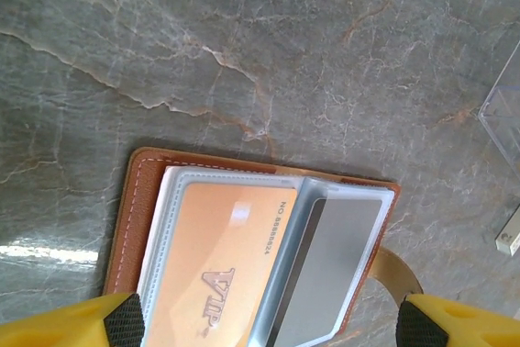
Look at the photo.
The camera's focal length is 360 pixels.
Operator: Is `depth(the plain grey card located at (328,273)) - depth(the small white tag located at (518,229))` negative or positive?
Robot: negative
Operator: If depth keying removed only the more distant of the small white tag located at (518,229) and the plain grey card located at (328,273), would the plain grey card located at (328,273) stay in the picture?
Robot: yes
Operator: If I drag the small white tag located at (518,229) straight toward the plain grey card located at (328,273), which way does it move in the image, left or right?
Robot: left
Operator: In a left-right mirrored copy of this photo, which side shows the small white tag located at (518,229), left or right?
Robot: left
